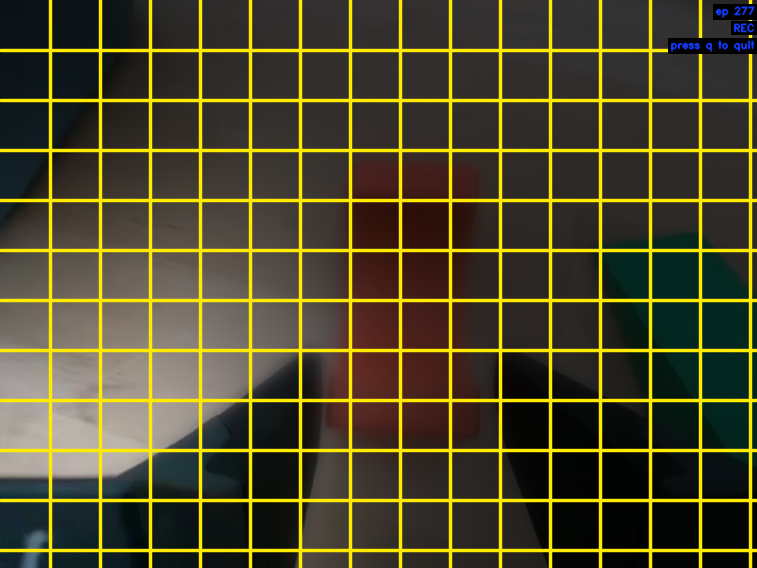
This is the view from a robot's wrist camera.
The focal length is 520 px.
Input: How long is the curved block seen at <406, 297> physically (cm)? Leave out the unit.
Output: 5.9
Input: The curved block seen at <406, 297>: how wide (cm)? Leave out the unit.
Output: 2.9
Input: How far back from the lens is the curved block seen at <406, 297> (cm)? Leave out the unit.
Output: 12.3
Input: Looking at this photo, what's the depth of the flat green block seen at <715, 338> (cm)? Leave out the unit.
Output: 11.4
